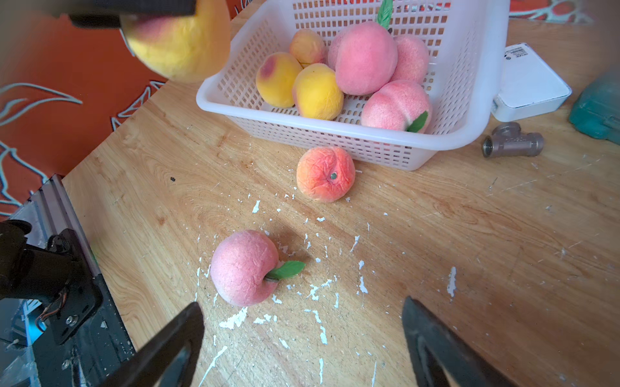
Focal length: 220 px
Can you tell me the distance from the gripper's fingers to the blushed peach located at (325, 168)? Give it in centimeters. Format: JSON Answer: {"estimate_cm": 17}
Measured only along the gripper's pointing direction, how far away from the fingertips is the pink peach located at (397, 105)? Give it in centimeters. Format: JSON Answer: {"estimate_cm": 20}
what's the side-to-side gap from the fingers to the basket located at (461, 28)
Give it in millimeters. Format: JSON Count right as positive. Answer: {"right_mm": 213}
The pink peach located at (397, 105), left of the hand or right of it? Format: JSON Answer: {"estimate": "right"}
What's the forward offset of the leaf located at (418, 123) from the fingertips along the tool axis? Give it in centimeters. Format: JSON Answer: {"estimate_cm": 18}
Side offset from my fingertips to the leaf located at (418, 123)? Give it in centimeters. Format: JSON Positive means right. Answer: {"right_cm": 13}
